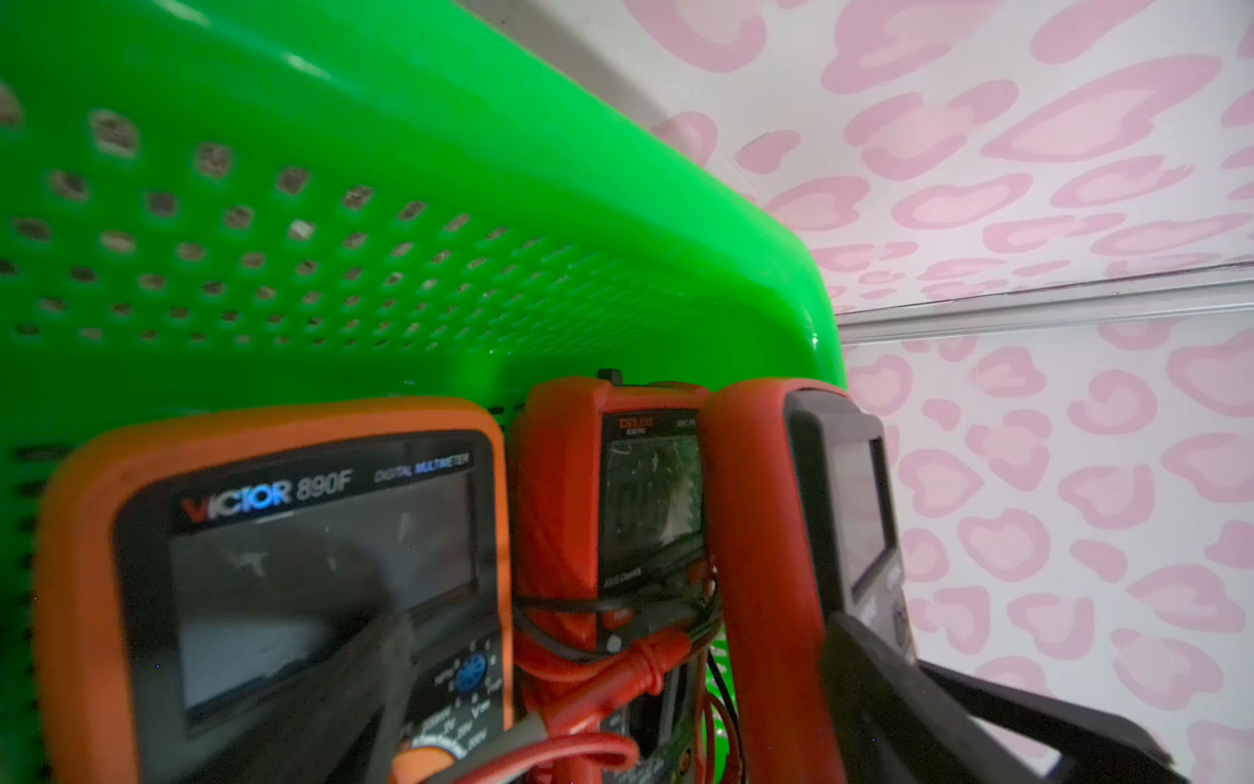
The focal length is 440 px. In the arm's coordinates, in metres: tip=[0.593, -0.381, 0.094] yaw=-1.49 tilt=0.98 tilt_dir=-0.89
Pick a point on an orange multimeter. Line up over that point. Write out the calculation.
Orange multimeter: pixel (359, 602)
Where the gripper would land: (511, 593)
Error right in the picture ≈ -0.037 m
Error up in the picture ≈ 0.010 m (as if seen from straight overhead; perspective puts the point's pixel below the landing spot)
Picture right, in the arm's axes = (cos(yaw), sin(yaw)) = (cos(-1.49), sin(-1.49)) = (0.081, -0.997)
Picture up, in the arm's axes = (-sin(yaw), cos(yaw)) = (0.997, 0.081)
Move = error right * picture right + error up * picture up = -0.037 * (0.081, -0.997) + 0.010 * (0.997, 0.081) = (0.007, 0.038) m
Target = tip + move = (0.593, -0.381) + (0.007, 0.038) = (0.600, -0.343) m
Distance to move = sqrt(0.007^2 + 0.038^2) = 0.039 m
Lined up before moving (within 0.02 m)? 0.039 >= 0.02, so no
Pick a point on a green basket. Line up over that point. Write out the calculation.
Green basket: pixel (224, 213)
Where the gripper would land: (511, 593)
Error right in the picture ≈ -0.060 m
Error up in the picture ≈ 0.076 m
Picture right, in the arm's axes = (cos(yaw), sin(yaw)) = (cos(-1.49), sin(-1.49)) = (0.081, -0.997)
Picture up, in the arm's axes = (-sin(yaw), cos(yaw)) = (0.997, 0.081)
Move = error right * picture right + error up * picture up = -0.060 * (0.081, -0.997) + 0.076 * (0.997, 0.081) = (0.071, 0.066) m
Target = tip + move = (0.593, -0.381) + (0.071, 0.066) = (0.664, -0.315) m
Distance to move = sqrt(0.071^2 + 0.066^2) = 0.097 m
Lined up before moving (within 0.02 m)? 0.097 >= 0.02, so no
